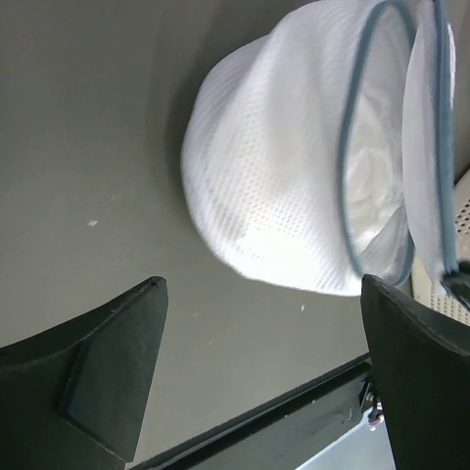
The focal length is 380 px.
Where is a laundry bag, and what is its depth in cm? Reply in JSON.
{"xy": [304, 178], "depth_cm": 23.6}
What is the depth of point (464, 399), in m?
0.071
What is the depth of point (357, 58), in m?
0.221
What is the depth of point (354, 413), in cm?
61.8
